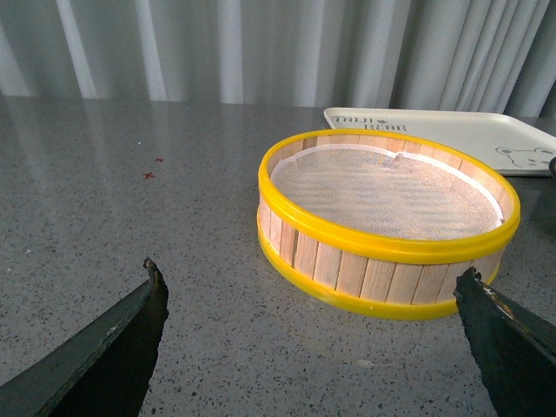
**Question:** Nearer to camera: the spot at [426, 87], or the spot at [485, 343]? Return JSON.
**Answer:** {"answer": "spot at [485, 343]"}

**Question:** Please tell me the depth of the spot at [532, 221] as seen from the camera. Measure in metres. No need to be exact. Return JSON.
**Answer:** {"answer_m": 0.37}

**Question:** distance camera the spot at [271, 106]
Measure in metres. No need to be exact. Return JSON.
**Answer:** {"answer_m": 0.73}

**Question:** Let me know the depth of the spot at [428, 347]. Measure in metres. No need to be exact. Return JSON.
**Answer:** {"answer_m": 0.22}

